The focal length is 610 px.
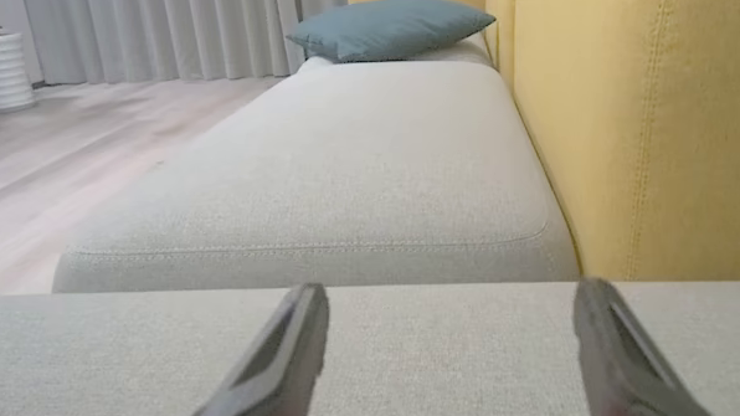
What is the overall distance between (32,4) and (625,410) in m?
4.476

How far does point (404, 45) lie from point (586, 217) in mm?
1148

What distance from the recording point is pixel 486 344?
34.7 centimetres

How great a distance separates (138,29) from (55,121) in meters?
1.084

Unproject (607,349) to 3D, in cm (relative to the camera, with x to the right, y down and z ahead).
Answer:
(3.5, 2.1, 8.7)

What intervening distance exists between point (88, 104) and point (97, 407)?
334.8 cm

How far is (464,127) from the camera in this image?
0.907 metres

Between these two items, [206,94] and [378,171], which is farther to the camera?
[206,94]

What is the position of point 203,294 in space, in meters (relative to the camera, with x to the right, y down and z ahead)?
(-0.124, 0.066, 0.472)

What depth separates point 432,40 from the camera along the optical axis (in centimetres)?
170.9

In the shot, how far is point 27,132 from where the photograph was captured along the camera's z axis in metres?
2.848

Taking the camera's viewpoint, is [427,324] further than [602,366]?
Yes

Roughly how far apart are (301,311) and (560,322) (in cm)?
30.2

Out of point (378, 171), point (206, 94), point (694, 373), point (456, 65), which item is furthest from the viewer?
point (206, 94)

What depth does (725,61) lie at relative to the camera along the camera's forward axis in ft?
1.477

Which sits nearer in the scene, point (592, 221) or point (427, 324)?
point (427, 324)

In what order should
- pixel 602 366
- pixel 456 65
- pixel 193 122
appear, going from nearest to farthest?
pixel 602 366, pixel 456 65, pixel 193 122

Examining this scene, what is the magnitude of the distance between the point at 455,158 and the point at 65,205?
1.456 meters

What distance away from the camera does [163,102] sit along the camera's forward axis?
3291 mm

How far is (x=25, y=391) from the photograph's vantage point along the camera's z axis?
348 millimetres

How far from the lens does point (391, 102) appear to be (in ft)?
3.554

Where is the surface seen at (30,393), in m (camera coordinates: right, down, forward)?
(-0.183, 0.101, 0.345)

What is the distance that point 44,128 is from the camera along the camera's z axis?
9.441 feet
